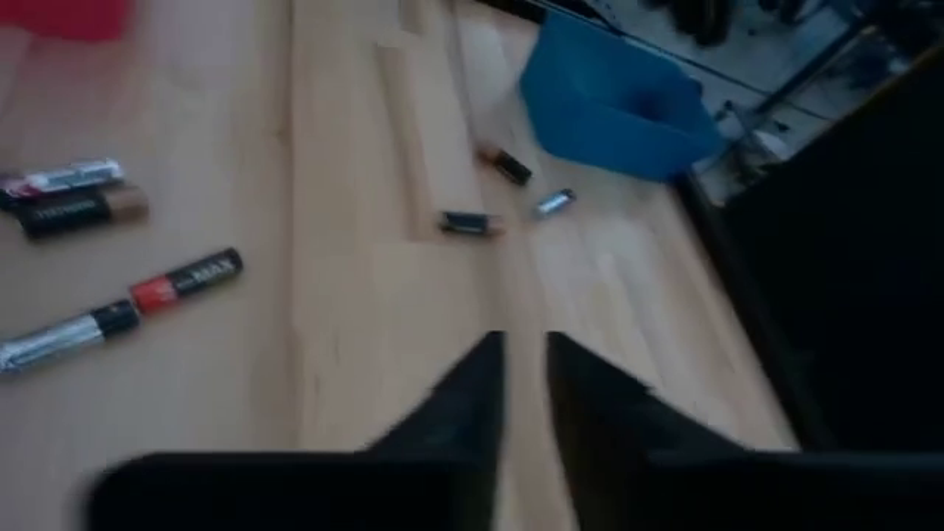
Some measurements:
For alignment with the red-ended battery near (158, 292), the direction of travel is left.
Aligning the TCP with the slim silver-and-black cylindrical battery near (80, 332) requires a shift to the left.
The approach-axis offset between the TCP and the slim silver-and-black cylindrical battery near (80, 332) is 7.9 centimetres.
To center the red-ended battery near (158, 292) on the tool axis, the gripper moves 15.7 centimetres left and 3.1 centimetres down.
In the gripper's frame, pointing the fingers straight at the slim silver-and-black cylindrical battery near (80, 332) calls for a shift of 17.6 centimetres left and 3.8 centimetres down.
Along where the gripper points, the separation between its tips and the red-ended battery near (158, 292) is 10.4 centimetres.
